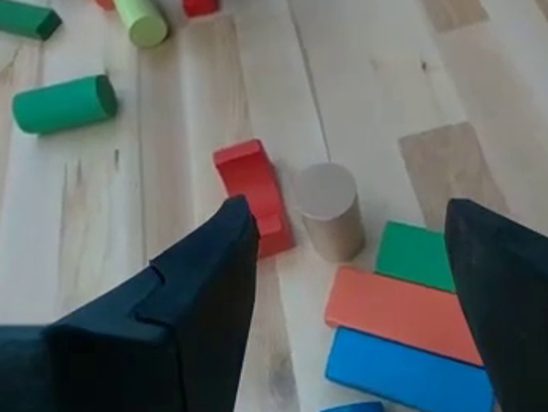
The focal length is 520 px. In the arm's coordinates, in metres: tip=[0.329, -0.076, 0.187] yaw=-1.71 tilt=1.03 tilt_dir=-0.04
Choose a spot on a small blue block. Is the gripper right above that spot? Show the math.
Small blue block: at (420, 379)
Spot straight below the gripper: (389, 393)
Error right in the image ≈ 0.014 m
Error up in the image ≈ 0.005 m
Image right, in the arm's axes = (cos(yaw), sin(yaw)) = (cos(-1.71), sin(-1.71)) = (-0.139, -0.990)
Image up, in the arm's axes = (-sin(yaw), cos(yaw)) = (0.990, -0.139)
Move = error right * image right + error up * image up = 0.014 * (-0.139, -0.990) + 0.005 * (0.990, -0.139) = (0.003, -0.015) m
New position = tip + move = (0.329, -0.076) + (0.003, -0.015) = (0.332, -0.091) m
Length of the move = sqrt(0.003^2 + (-0.015)^2) = 0.015 m
Lined up (within 0.02 m)? 0.015 < 0.02, so yes
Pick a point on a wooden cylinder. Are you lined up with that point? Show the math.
Wooden cylinder: at (325, 186)
Spot straight below the gripper: (389, 393)
Error right in the image ≈ -0.019 m
Error up in the image ≈ 0.080 m
Image right, in the arm's axes = (cos(yaw), sin(yaw)) = (cos(-1.71), sin(-1.71)) = (-0.139, -0.990)
Image up, in the arm's axes = (-sin(yaw), cos(yaw)) = (0.990, -0.139)
Move = error right * image right + error up * image up = -0.019 * (-0.139, -0.990) + 0.080 * (0.990, -0.139) = (0.082, 0.008) m
New position = tip + move = (0.329, -0.076) + (0.082, 0.008) = (0.411, -0.068) m
Length of the move = sqrt(0.082^2 + 0.008^2) = 0.082 m
Lined up (within 0.02 m)? 0.082 >= 0.02, so no
